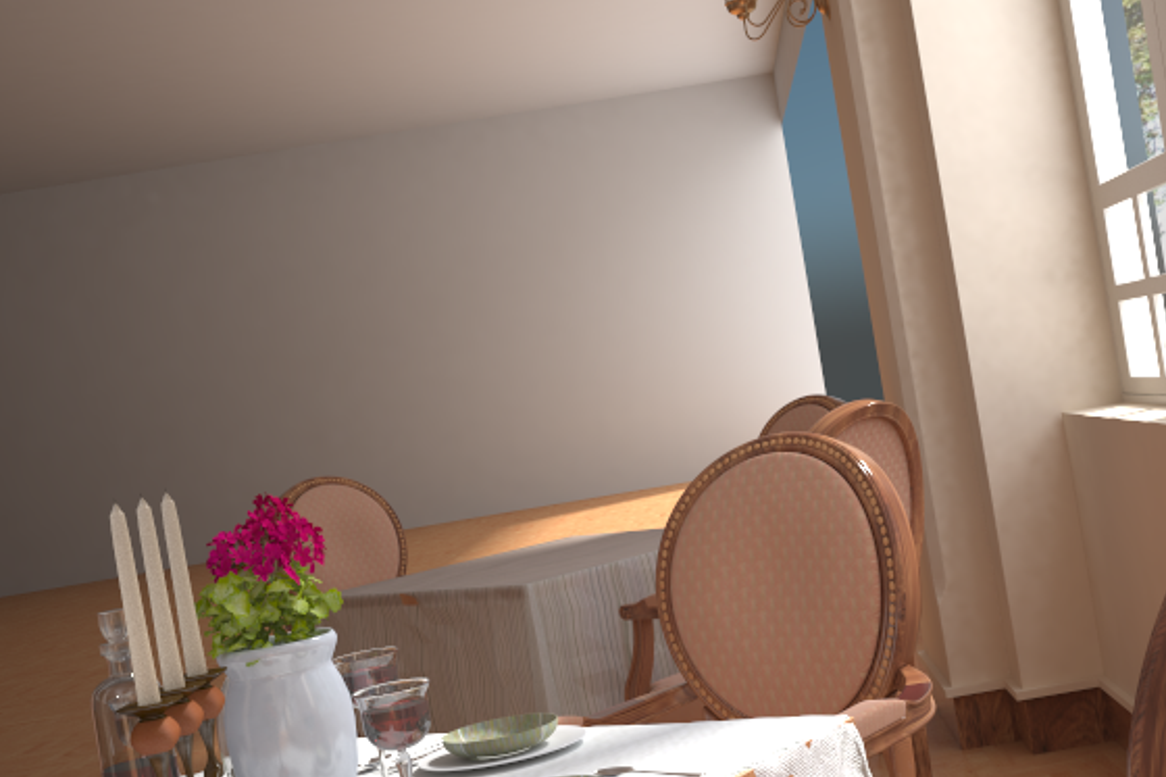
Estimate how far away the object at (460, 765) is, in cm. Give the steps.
Edges: (417, 771), (584, 734)
True size ~ 17.3 cm
Size in the image = sqrt((584 - 417)**2 + (771 - 734)**2) = 171 px
Focal length ~ 1850 px
Distance = focal length * true size / size in the image = 1850 * 17.3 / 171 = 187.2 cm
